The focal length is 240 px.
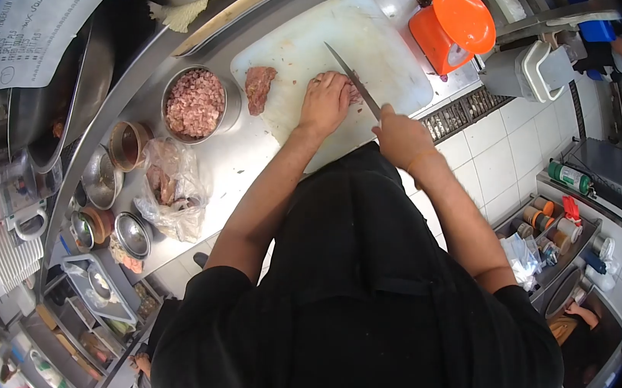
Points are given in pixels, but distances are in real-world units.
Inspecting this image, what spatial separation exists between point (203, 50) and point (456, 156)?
4.948 ft

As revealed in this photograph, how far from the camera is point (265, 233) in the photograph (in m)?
0.360

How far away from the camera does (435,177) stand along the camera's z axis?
30.1 cm

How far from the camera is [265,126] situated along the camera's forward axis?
1.804 ft

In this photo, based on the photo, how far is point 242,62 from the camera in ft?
1.568

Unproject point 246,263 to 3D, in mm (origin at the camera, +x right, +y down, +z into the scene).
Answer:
(-93, 101, 323)

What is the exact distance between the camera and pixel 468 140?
1.302 meters

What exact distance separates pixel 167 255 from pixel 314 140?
66.3cm

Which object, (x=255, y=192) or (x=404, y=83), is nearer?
(x=255, y=192)

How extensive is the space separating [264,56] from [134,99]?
463mm

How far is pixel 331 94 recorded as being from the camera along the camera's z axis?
0.427 metres

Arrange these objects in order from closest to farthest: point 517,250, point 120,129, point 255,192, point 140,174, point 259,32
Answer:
point 255,192 < point 259,32 < point 120,129 < point 140,174 < point 517,250

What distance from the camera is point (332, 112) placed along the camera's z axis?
1.429 ft

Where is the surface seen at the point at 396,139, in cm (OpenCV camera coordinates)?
(13.0, -8.2, 33.5)

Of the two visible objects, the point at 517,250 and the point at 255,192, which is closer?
the point at 255,192

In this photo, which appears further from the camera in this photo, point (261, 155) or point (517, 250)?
point (517, 250)

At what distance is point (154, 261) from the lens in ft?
2.386

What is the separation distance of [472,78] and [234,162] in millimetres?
709

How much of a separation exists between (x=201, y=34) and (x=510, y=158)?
2018 millimetres

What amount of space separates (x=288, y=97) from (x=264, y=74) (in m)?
0.079

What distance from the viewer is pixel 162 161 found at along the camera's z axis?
1.715ft

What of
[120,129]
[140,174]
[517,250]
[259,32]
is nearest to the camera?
[259,32]

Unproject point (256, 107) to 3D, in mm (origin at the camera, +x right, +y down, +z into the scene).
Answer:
(-117, -191, 482)
